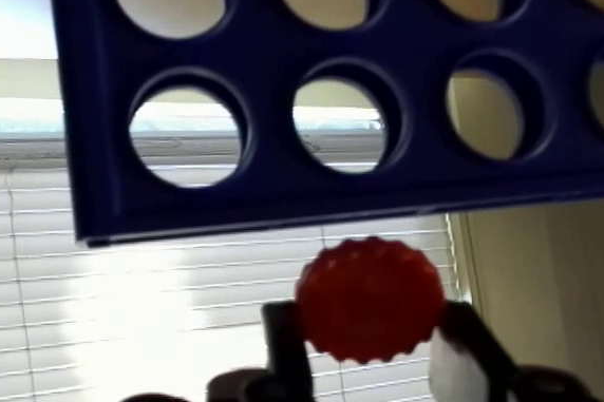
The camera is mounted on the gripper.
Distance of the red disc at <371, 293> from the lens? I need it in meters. Close to 0.157 m.
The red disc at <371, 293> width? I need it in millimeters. Roughly 30 mm.
